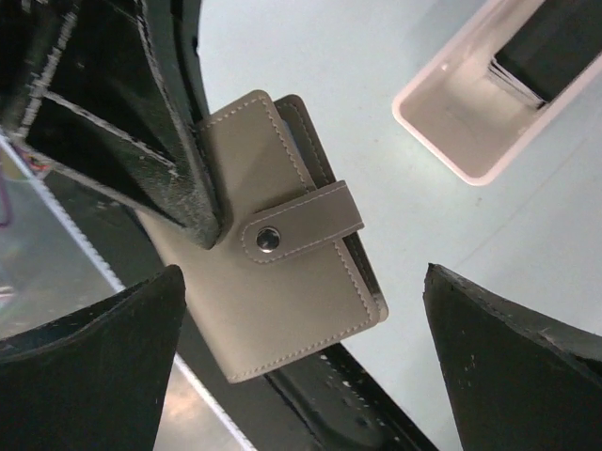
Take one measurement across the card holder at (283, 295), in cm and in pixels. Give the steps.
True span: about 10.2 cm
Edges: (202, 123), (321, 348)
Apparent span = sqrt((321 - 202)^2 + (348 - 123)^2) = 255 px
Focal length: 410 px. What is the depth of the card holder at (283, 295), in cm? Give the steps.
Distance from the camera = focal length * true span / apparent span = 410 * 10.2 / 255 = 16.4 cm
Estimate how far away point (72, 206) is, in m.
0.45
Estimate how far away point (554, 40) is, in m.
0.32
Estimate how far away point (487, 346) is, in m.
0.10
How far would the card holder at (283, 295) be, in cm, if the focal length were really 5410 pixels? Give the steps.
Distance from the camera = focal length * true span / apparent span = 5410 * 10.2 / 255 = 216.4 cm
